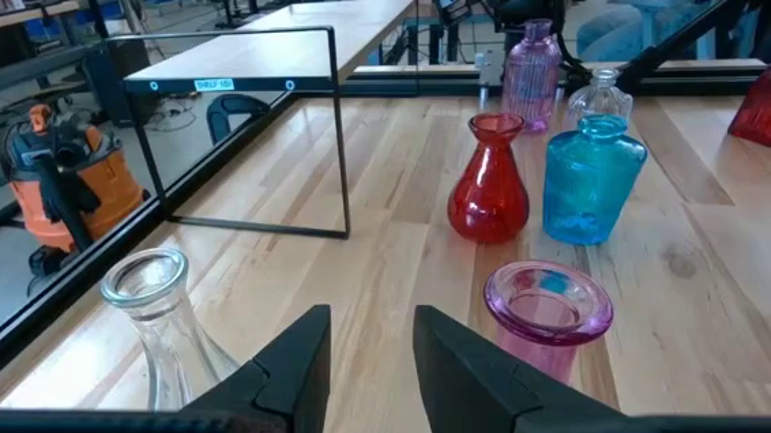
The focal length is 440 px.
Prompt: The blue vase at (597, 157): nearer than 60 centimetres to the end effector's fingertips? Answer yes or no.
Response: yes

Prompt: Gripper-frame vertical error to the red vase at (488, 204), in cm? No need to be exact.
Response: 4 down

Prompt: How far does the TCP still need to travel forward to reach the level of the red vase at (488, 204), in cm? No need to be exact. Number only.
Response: 26

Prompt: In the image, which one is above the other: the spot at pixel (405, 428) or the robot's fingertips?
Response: the robot's fingertips

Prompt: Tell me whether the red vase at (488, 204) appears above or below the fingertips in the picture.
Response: above

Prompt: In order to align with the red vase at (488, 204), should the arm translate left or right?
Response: right

